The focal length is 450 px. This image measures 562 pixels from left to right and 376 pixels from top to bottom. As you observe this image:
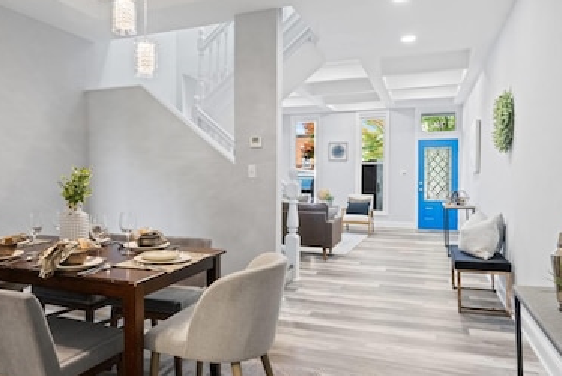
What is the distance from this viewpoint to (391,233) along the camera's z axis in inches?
375

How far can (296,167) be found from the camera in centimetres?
1172

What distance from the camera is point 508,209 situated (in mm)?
4446

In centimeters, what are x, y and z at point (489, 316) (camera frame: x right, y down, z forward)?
(171, 108, 406)

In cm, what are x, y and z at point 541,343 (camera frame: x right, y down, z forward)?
(163, 99, 311)

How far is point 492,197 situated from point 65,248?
491cm

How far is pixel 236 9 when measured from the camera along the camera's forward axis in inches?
167

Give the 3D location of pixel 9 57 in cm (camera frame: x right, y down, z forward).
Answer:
(-256, -123, 397)

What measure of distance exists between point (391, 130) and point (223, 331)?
32.3ft

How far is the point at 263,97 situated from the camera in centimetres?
424

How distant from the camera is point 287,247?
4.93m

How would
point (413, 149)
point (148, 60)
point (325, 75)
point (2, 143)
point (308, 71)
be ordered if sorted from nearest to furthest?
point (148, 60) → point (2, 143) → point (308, 71) → point (325, 75) → point (413, 149)

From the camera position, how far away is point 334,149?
1139 cm

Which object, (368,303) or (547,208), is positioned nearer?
(547,208)

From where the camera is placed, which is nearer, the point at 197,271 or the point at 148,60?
the point at 197,271

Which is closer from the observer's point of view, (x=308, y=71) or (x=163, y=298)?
(x=163, y=298)

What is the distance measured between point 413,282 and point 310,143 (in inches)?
268

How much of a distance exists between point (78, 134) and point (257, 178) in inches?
85.8

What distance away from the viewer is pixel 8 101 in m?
3.97

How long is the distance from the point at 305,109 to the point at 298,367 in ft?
29.1

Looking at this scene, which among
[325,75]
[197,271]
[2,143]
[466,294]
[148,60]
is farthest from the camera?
[325,75]

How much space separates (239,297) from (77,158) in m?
3.77

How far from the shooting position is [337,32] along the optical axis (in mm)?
5082
